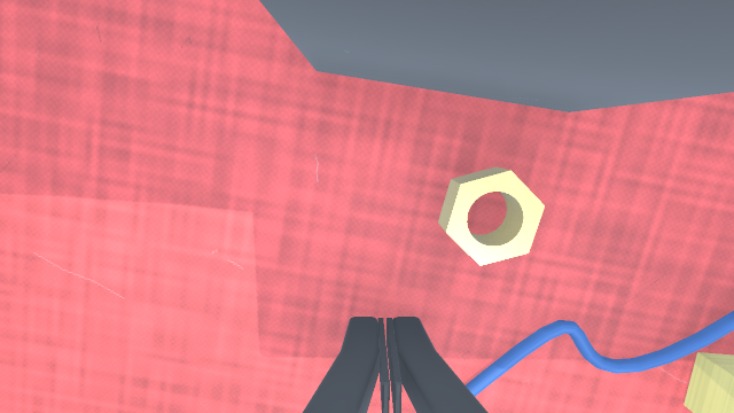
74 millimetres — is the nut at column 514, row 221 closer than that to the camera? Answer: no
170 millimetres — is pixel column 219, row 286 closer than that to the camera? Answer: yes
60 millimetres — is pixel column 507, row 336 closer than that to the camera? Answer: no
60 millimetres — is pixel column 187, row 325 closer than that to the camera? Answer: no
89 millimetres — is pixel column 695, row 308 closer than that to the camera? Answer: no
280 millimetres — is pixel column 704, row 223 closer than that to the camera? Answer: yes
